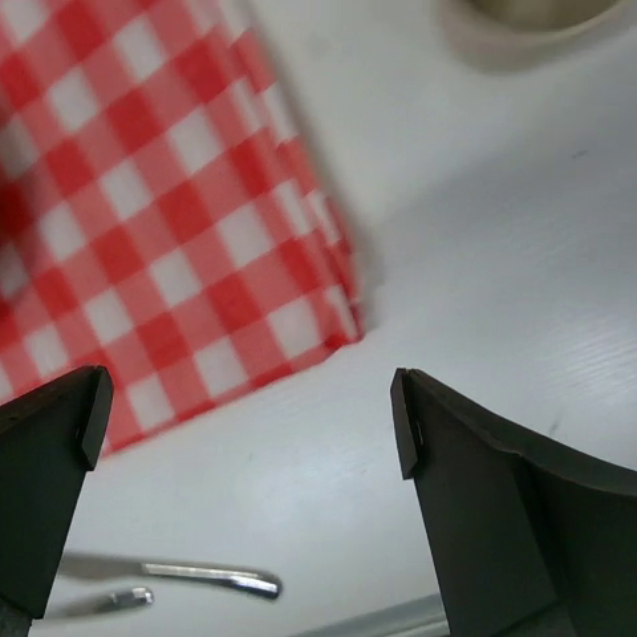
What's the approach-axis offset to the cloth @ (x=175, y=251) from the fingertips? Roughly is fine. 162 millimeters.
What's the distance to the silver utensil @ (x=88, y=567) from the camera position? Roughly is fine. 410 millimeters.
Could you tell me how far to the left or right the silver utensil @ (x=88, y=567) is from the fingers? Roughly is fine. Left 138 millimeters.
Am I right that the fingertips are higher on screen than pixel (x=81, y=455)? Yes.
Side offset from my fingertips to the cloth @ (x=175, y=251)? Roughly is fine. Left 55 millimeters.
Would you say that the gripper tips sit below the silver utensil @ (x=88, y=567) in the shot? No.
